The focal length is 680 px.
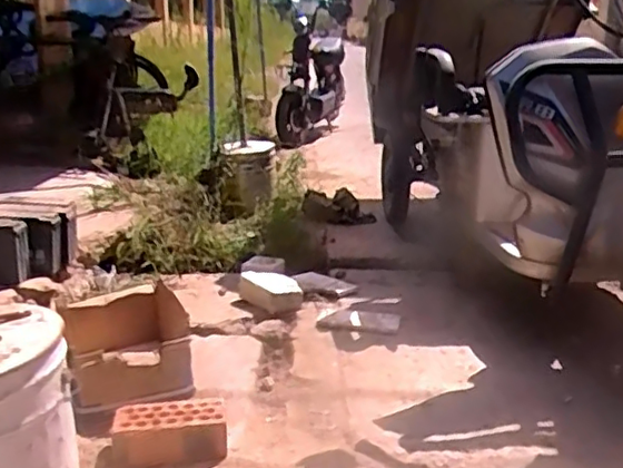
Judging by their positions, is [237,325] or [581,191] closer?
[581,191]

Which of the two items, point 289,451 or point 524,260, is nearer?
point 289,451

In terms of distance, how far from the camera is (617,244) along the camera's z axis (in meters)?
1.835

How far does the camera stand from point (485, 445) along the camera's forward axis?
1.539 m

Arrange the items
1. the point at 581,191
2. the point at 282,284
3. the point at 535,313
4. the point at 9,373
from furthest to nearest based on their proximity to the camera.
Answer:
the point at 282,284
the point at 535,313
the point at 581,191
the point at 9,373

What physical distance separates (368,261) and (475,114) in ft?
2.879

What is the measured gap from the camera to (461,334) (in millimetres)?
2129

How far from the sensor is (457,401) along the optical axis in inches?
67.73

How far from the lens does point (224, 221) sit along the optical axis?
297.4cm

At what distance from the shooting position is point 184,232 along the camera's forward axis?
2756 millimetres

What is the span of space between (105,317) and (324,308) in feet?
2.520

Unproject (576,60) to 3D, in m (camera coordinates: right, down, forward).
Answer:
(0.706, -0.460, 1.783)

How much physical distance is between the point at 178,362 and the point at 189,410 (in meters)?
0.174

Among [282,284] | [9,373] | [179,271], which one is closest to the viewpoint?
[9,373]

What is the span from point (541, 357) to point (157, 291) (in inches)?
44.67

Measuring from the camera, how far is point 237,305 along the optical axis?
7.777ft

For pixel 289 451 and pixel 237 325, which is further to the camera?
pixel 237 325

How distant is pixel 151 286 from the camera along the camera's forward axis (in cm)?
193.1

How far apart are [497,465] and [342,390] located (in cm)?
45.5

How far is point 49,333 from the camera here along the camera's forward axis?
110.8 cm

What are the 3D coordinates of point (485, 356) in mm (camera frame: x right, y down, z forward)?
(515, 360, 1991)

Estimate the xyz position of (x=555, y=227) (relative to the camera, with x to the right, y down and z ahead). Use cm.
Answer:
(68.4, -1.7, 188.1)

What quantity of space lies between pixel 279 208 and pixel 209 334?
100.9 centimetres
